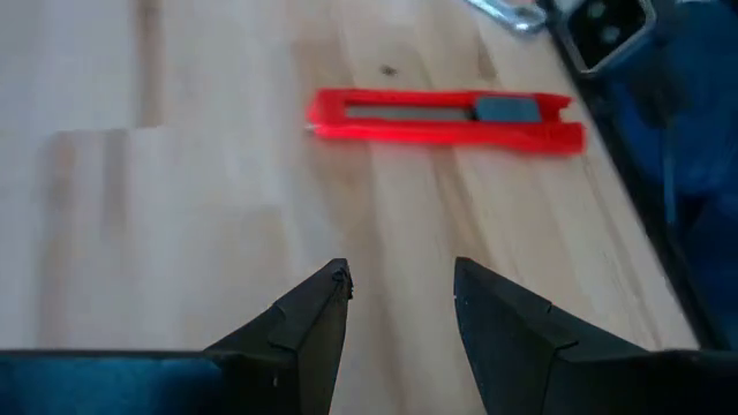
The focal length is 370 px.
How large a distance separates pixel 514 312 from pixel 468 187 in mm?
119

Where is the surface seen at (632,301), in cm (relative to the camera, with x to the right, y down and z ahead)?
(12.9, 4.5, 18.2)

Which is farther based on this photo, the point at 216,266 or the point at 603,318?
the point at 603,318

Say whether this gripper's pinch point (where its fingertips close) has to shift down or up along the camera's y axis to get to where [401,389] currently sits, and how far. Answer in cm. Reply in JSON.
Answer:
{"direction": "down", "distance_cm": 5.0}

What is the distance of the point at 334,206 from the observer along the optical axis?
164mm

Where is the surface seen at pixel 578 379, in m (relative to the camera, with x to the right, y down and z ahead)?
(0.030, 0.024, 0.053)

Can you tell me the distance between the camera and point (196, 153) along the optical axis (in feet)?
0.516

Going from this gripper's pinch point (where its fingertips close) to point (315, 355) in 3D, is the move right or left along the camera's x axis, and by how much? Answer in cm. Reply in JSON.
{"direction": "left", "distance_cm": 2.0}

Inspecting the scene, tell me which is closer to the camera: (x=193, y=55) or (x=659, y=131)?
(x=193, y=55)

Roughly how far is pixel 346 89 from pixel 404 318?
108mm

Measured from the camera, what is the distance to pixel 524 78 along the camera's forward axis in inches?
8.70

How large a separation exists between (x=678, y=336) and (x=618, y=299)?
35 mm

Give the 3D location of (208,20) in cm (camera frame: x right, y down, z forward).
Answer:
(-8.1, -9.4, 18.3)

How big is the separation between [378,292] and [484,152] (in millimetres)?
94

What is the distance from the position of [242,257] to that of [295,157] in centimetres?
5.0

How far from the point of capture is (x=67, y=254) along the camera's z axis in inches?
5.22

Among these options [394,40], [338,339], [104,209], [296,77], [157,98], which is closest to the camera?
[338,339]

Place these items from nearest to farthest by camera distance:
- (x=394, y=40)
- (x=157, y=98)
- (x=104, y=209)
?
1. (x=104, y=209)
2. (x=157, y=98)
3. (x=394, y=40)

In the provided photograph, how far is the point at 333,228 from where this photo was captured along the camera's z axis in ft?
0.525

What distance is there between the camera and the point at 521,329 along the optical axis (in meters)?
0.068

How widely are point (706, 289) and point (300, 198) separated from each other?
0.211 m

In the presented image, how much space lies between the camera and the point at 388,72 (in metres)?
0.198

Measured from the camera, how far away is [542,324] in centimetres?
6.6

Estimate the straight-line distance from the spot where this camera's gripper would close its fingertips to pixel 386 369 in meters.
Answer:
0.055

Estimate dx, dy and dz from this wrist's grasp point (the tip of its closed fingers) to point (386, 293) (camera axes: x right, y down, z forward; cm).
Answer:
(-0.4, 1.5, 4.6)

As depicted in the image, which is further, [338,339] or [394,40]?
[394,40]

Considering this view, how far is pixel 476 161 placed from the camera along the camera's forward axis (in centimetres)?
19.1
